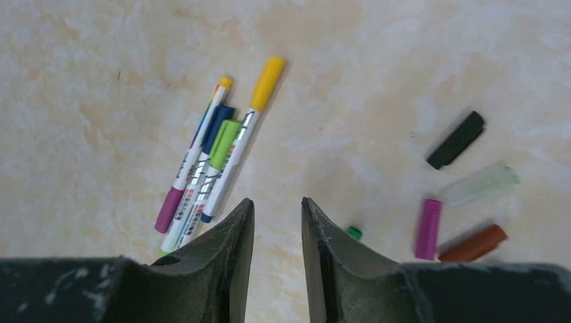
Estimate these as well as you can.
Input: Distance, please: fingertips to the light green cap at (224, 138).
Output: 3.8 inches
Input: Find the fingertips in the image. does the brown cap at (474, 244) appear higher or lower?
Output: lower
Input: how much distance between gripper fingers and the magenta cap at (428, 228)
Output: 4.2 inches
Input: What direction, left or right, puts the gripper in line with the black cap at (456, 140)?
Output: right
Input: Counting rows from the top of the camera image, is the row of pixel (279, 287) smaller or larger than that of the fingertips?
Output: larger
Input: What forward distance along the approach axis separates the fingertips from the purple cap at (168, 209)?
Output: 1.8 inches
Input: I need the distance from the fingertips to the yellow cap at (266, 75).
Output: 4.3 inches
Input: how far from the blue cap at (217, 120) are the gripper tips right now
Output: 4.2 inches
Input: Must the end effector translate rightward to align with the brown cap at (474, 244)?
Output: yes
